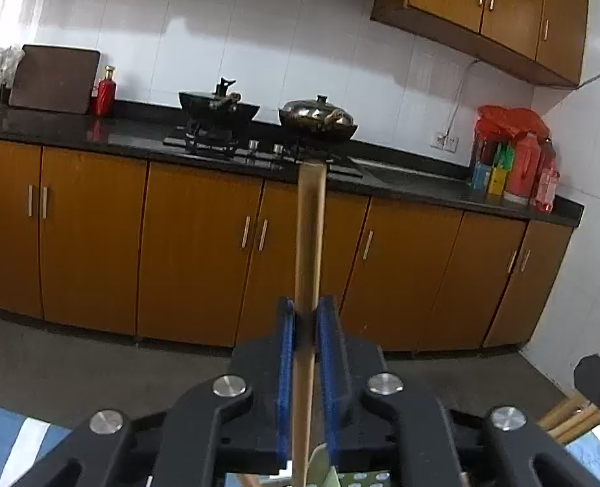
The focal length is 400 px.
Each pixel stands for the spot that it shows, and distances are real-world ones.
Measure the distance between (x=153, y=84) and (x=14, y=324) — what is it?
117.9 cm

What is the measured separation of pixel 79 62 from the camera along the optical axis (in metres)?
1.415

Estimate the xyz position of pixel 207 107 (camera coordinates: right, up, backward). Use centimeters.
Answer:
(-32.2, 46.7, -130.4)

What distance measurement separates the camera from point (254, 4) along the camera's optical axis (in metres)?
1.536

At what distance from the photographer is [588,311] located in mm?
1521

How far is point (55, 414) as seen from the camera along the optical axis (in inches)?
38.51

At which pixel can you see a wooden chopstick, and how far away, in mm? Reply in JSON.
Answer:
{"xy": [309, 242], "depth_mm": 105}

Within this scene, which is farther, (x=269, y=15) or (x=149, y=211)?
(x=269, y=15)

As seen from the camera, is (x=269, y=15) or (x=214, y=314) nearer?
(x=214, y=314)

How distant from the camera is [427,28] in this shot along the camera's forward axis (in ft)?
5.129

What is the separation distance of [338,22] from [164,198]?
1.149m

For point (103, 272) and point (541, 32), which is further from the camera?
point (541, 32)

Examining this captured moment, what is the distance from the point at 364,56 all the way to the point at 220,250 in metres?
1.140

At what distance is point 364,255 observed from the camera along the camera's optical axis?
144.0 centimetres

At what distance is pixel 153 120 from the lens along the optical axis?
160.4 centimetres

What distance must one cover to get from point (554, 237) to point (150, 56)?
2054mm

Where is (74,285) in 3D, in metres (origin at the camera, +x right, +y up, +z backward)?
(-0.800, -0.161, -1.257)

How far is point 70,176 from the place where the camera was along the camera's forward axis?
1.120 meters
